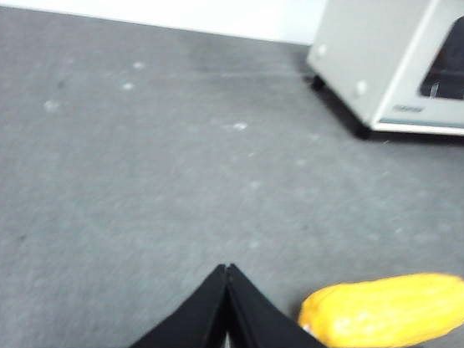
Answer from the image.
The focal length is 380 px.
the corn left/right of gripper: right
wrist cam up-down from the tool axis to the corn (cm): 6.7 down
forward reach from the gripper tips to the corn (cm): 8.1
